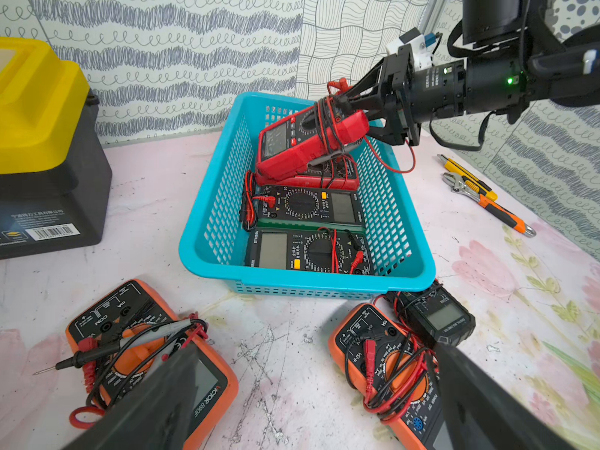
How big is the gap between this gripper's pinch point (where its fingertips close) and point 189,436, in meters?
0.183

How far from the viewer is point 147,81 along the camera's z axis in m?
0.465

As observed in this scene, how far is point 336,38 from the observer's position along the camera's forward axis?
57.4 centimetres

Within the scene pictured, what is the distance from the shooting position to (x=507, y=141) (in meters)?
0.587

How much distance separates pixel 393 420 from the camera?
0.232 m

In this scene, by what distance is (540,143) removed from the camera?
53.1 cm

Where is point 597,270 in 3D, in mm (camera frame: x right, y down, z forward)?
(558, 80, 435)

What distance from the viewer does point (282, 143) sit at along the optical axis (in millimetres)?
372

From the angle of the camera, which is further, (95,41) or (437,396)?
(95,41)

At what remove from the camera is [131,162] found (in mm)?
457

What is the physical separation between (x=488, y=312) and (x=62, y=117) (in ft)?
1.861

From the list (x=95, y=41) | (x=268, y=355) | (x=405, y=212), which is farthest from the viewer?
(x=95, y=41)

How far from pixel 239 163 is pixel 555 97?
14.59 inches

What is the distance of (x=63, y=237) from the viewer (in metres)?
0.323

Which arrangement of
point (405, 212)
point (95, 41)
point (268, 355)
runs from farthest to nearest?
point (95, 41) > point (405, 212) > point (268, 355)

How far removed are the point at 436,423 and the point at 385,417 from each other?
4.7 centimetres

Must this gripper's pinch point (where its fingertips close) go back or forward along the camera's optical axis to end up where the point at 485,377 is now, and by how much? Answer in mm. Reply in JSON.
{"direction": "back", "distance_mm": 24}

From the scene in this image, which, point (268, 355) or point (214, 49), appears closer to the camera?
point (268, 355)

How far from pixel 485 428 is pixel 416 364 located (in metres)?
0.218

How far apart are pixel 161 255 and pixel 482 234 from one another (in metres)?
0.544

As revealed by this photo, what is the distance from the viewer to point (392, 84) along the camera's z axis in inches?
10.44

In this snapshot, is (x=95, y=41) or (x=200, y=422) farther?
(x=95, y=41)

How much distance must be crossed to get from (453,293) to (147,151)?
56.9cm

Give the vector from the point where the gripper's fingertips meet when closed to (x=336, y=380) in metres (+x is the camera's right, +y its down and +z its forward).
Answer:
(0.036, 0.115, 0.189)

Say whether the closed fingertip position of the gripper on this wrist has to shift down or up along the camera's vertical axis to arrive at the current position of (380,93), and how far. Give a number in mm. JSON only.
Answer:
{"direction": "up", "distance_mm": 190}

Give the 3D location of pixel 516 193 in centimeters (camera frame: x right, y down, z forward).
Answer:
(55.2, -7.5, 60.4)

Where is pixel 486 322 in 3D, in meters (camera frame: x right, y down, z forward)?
(0.270, 0.131, 0.348)
